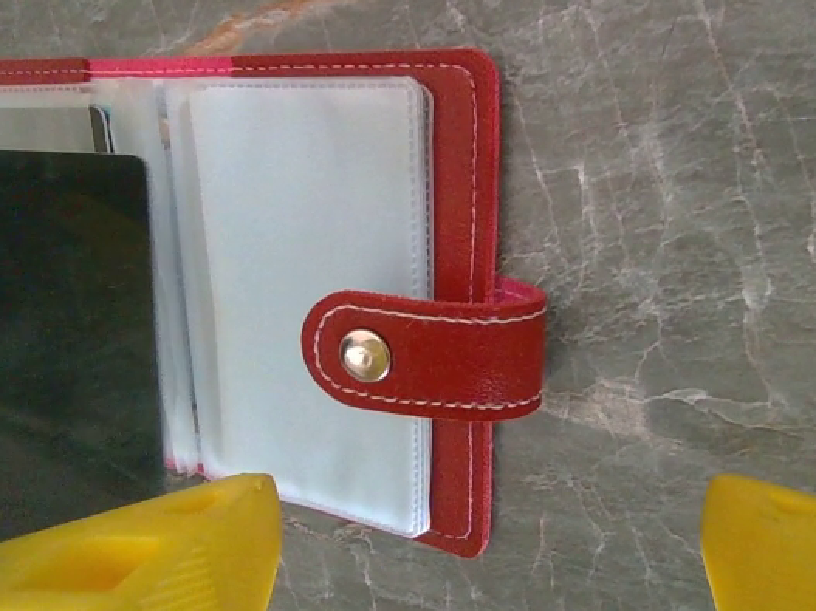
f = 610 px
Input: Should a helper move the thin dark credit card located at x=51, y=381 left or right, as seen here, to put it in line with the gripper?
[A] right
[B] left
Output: [A]
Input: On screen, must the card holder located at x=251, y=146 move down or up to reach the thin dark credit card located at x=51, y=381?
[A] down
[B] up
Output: [A]
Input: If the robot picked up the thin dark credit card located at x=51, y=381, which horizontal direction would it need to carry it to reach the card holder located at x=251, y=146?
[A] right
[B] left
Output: [A]
